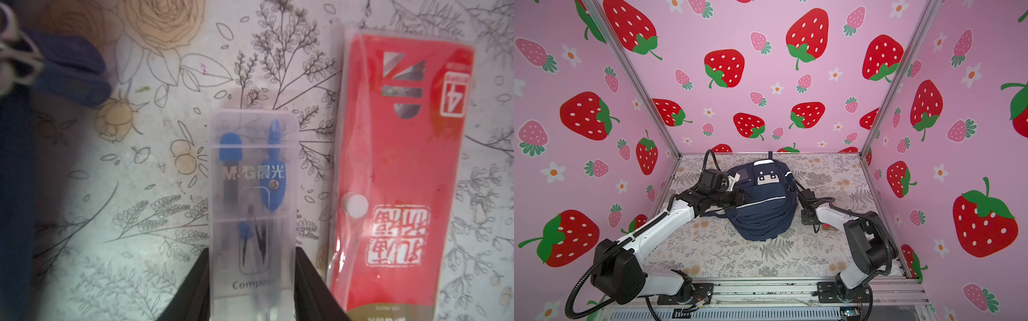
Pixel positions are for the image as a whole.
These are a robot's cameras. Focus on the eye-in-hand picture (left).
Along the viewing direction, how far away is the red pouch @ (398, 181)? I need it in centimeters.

9.9 cm

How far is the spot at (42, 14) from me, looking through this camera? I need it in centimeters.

7.9 cm

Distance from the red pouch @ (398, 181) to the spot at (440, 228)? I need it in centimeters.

4.4 cm

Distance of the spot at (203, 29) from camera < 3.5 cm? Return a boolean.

false

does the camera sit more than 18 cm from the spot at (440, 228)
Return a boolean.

false

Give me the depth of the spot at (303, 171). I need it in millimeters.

102 mm

